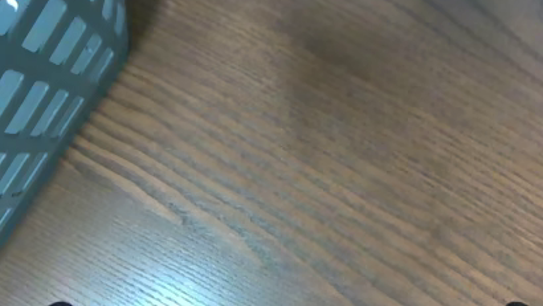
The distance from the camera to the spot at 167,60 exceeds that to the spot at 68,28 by 10.6 centimeters.
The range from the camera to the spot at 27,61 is 17.6 centimeters.
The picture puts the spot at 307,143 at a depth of 29.1 centimeters.
